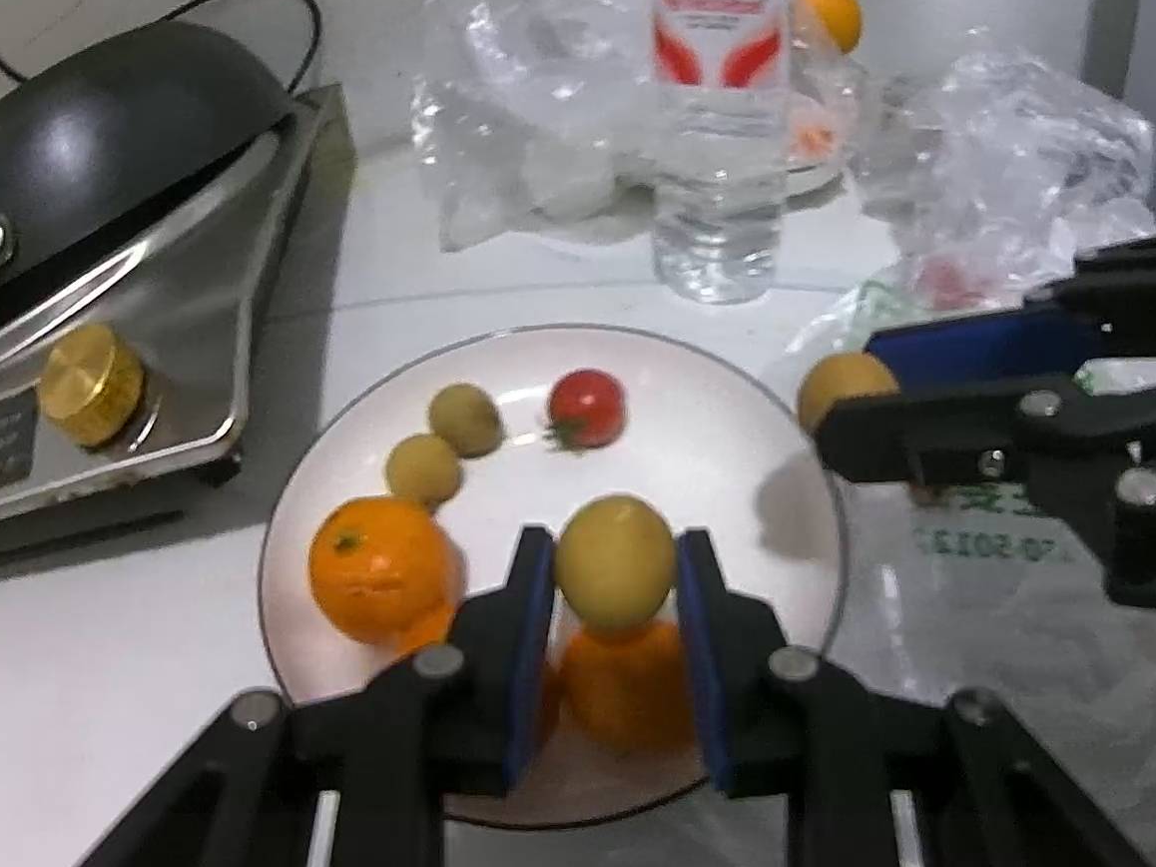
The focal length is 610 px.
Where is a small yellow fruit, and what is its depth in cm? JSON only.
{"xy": [833, 379], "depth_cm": 12.5}
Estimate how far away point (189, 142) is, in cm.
25.7
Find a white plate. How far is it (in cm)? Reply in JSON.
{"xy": [711, 446], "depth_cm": 21.1}
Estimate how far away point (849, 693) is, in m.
0.070
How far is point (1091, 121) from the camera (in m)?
0.206
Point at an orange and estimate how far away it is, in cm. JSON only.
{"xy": [833, 0], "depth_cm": 41.5}
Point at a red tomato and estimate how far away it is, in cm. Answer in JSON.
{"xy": [589, 402], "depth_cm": 21.0}
